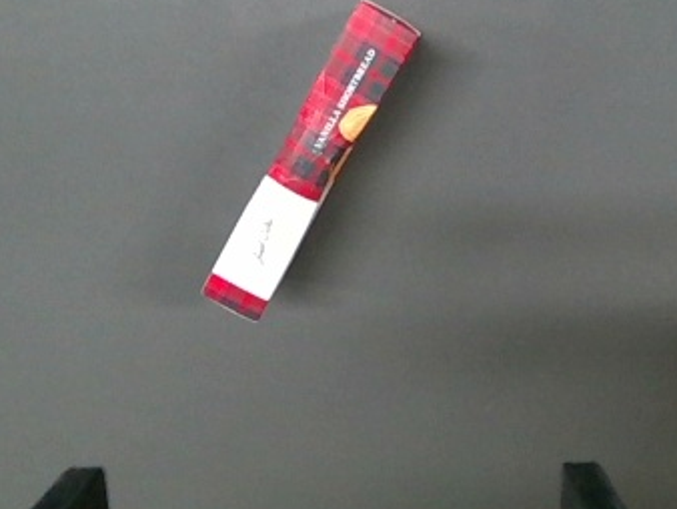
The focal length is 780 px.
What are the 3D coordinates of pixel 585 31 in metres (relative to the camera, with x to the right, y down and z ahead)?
(0.167, -0.151, 0.510)

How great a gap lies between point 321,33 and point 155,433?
332mm

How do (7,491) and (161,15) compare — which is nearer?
(161,15)

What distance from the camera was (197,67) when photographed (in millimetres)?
533

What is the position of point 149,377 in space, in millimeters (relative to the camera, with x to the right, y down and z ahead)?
(-143, 93, 606)

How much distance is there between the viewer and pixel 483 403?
599mm

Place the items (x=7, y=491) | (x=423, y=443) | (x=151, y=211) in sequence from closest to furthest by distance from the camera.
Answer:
(x=151, y=211), (x=423, y=443), (x=7, y=491)

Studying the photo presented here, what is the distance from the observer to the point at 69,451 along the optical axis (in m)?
0.641

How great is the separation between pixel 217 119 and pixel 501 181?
0.205m

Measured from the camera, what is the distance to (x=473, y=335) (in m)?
0.582

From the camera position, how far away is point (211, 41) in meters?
0.527

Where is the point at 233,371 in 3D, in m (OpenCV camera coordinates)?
(-0.079, 0.088, 0.600)

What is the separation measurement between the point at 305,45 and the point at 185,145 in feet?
0.362

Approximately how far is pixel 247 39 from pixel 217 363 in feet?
0.793

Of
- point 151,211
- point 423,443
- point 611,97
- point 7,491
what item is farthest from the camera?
point 7,491

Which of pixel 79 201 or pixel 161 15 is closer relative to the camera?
pixel 161 15

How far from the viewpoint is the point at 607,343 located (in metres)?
0.579

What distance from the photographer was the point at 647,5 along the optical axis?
502mm

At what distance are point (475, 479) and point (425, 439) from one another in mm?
55

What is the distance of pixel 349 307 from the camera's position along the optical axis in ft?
1.901

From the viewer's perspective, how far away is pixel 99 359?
1.979 feet

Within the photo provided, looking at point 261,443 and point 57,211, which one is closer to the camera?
point 57,211

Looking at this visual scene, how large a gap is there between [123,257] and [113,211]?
3.5 centimetres
